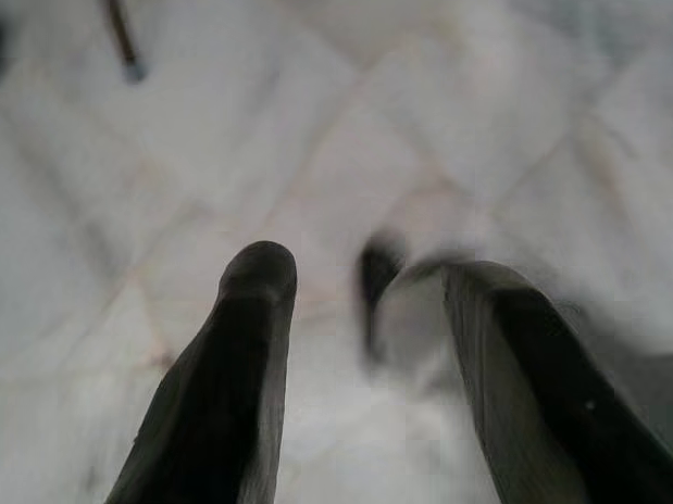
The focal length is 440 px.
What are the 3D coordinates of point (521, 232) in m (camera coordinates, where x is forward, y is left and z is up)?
(0.637, -0.269, 0.028)

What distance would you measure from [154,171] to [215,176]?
0.087 meters

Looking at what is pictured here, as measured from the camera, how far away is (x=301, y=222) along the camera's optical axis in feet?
2.082

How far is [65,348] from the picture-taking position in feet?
2.121

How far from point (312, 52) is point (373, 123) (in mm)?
131

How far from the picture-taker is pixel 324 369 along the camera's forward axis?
0.650 m

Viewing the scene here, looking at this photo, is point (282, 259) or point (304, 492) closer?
point (282, 259)

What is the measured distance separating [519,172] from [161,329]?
1.866ft

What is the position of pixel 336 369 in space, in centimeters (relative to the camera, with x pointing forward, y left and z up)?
(64.9, 0.0, -17.4)

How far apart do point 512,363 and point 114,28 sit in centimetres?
64.6

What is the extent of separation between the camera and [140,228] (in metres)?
0.634

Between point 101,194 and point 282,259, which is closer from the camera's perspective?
point 282,259

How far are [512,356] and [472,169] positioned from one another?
603 mm

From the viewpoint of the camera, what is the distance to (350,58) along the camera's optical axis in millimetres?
618

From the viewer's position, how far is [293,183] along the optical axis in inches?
24.81

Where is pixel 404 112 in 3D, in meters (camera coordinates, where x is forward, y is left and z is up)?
(0.624, -0.098, 0.199)

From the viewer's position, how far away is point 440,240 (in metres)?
0.636

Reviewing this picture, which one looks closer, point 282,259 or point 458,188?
point 282,259

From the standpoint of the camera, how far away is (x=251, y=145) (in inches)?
24.63

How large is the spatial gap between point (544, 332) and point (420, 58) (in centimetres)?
62.9

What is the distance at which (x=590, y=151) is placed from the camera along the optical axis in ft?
2.091
